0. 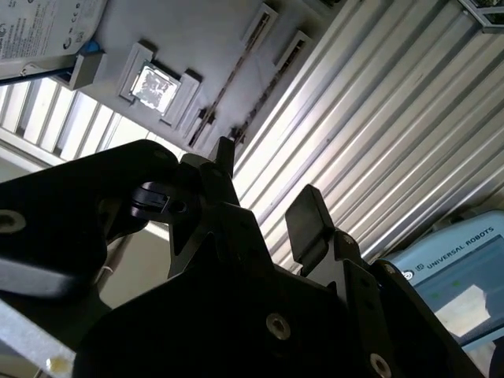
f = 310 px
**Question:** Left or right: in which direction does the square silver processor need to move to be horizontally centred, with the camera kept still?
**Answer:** right

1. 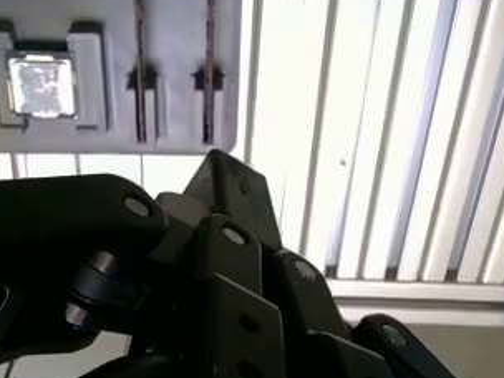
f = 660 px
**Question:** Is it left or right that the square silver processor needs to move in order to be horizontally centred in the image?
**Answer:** right

